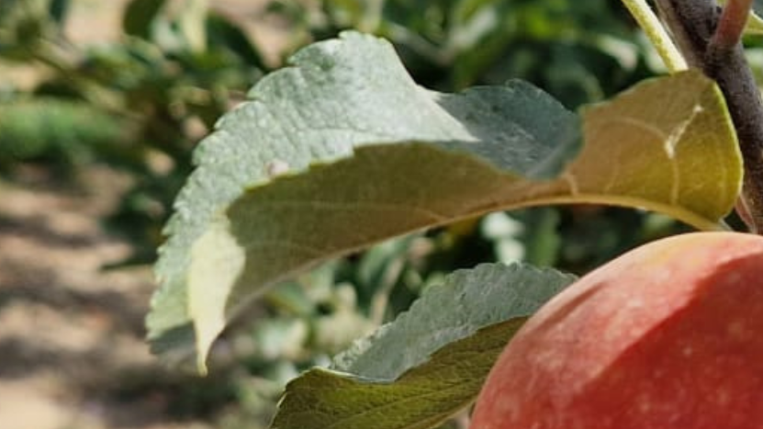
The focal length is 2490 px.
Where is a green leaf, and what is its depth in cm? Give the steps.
Pixel: (410, 171)
Edges: (173, 209), (724, 116)
Size in pixels = √((724 - 173)² + (209 - 116)²) = 559 px
Physical size ≈ 7.0 cm
Distance from the camera = focal length · physical size / size in pixels = 2490 · 7.0 / 559 = 31.2 cm
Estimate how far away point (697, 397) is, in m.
0.321
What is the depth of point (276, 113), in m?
0.316
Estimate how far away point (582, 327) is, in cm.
33.3
